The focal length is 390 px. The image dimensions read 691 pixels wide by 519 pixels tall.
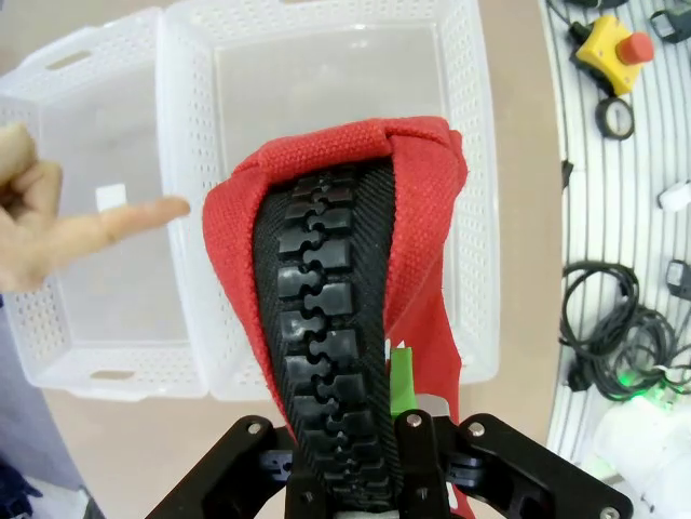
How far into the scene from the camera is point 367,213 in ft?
0.232

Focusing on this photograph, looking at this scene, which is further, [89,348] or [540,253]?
[89,348]

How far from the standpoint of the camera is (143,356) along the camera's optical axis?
12.85 inches

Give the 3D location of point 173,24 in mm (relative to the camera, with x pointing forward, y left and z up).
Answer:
(220, 121, 169)

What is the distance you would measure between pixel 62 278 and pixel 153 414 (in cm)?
17.6

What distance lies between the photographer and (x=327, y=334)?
0.213 ft

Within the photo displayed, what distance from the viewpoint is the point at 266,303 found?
7.1 centimetres

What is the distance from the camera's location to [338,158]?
8.0 centimetres

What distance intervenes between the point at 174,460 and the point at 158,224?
33.1 centimetres

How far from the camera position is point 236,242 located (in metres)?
0.076

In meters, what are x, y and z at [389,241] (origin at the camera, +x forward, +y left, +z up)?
(0.069, -0.008, 0.004)

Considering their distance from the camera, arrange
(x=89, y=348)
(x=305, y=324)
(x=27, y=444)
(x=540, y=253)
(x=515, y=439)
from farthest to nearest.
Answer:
(x=27, y=444)
(x=89, y=348)
(x=540, y=253)
(x=515, y=439)
(x=305, y=324)

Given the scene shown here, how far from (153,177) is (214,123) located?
0.243 feet

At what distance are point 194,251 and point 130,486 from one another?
37.1 cm

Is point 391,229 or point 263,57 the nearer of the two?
point 391,229

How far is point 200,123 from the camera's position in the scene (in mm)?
273

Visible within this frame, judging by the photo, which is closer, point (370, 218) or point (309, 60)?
point (370, 218)

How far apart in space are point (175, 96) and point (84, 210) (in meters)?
0.170

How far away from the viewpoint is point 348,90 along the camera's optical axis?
0.292 meters

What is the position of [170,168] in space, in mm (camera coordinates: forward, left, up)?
(238, 117, 65)

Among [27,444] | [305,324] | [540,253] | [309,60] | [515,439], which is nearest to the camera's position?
[305,324]

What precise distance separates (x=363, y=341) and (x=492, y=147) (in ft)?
0.672

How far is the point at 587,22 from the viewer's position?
0.383 metres
